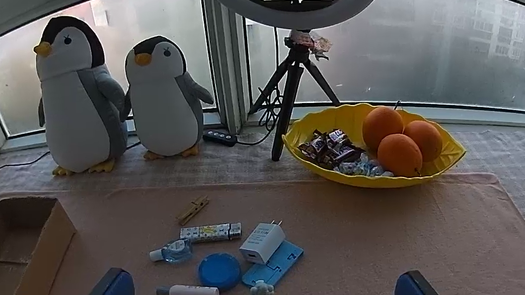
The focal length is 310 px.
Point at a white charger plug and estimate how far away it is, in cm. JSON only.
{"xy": [262, 242], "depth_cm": 35.4}
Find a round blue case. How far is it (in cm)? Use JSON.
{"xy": [219, 270], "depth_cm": 35.0}
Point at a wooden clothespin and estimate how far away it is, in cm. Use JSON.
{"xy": [193, 210], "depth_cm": 43.3}
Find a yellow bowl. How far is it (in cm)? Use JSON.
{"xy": [453, 150], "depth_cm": 44.8}
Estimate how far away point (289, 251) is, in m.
0.37
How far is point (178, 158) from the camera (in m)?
0.55
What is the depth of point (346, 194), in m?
0.45
